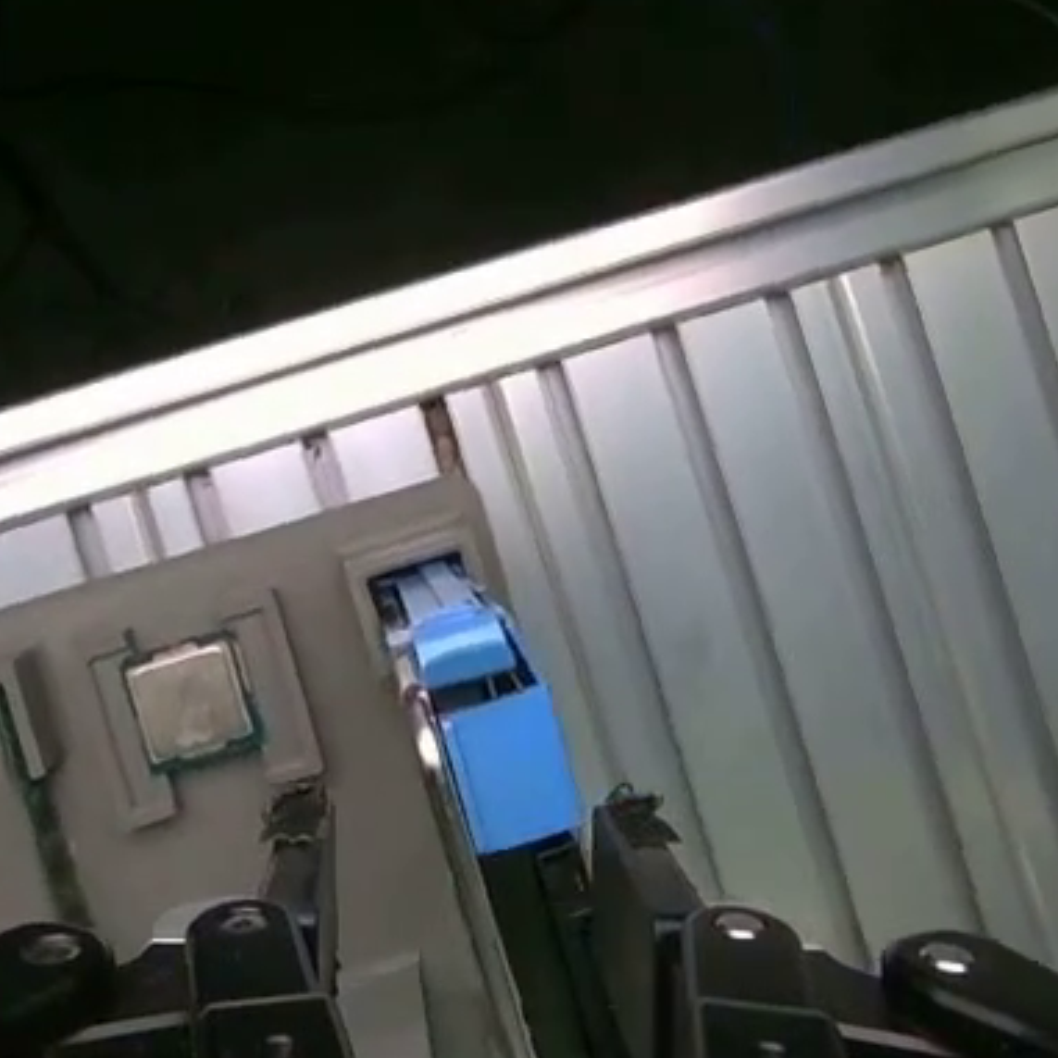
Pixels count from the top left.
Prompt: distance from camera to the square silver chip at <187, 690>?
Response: About 13.1 in from the camera.

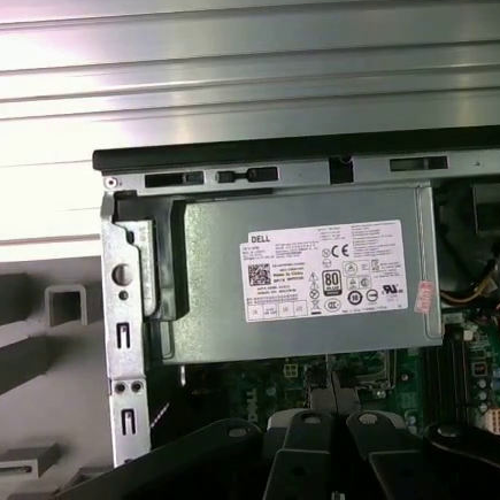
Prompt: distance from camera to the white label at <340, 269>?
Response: About 8.5 in from the camera.

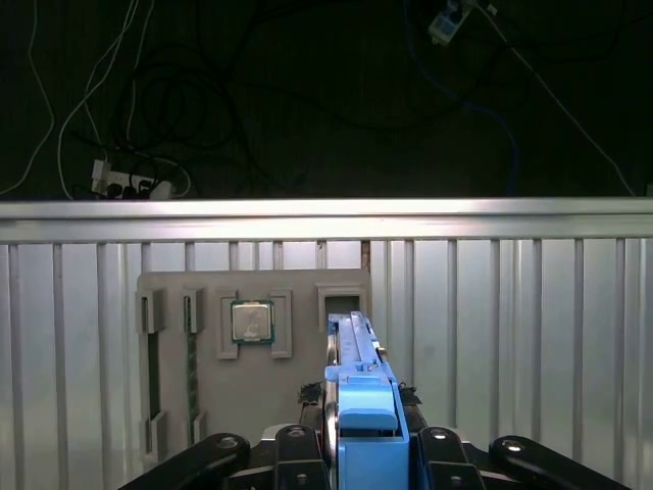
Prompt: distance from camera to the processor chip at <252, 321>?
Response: About 13.6 in from the camera.

